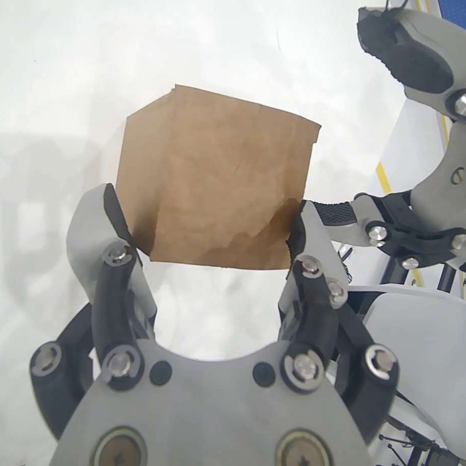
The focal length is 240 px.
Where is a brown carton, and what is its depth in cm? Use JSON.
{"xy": [219, 159], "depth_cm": 10.9}
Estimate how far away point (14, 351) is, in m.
0.144
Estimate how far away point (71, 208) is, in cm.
15.7
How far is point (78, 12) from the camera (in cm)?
14.6
